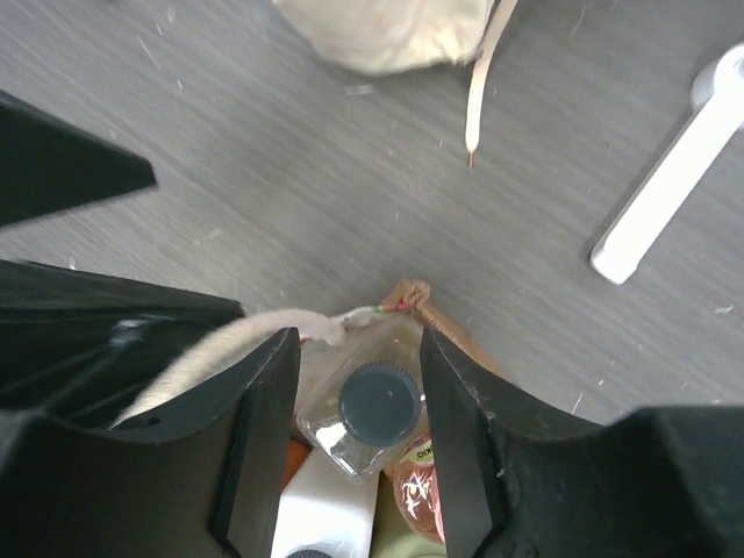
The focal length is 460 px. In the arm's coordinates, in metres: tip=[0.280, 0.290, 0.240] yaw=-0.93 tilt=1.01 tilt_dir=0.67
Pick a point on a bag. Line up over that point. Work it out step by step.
Bag: pixel (373, 37)
Going straight down, the gripper lands at: (378, 344)
Error right in the image: about 0.001 m
Error up in the image: about 0.191 m
Image right, in the arm's axes = (cos(yaw), sin(yaw)) = (cos(-0.93), sin(-0.93)) = (0.598, -0.802)
Image up, in the arm's axes = (-sin(yaw), cos(yaw)) = (0.802, 0.598)
Move = error right * image right + error up * image up = 0.001 * (0.598, -0.802) + 0.191 * (0.802, 0.598) = (0.154, 0.113) m
Target = tip + move = (0.280, 0.290) + (0.154, 0.113) = (0.434, 0.403) m
Length of the move = sqrt(0.154^2 + 0.113^2) = 0.191 m
Lined up before moving (within 0.02 m)? 0.191 >= 0.02, so no
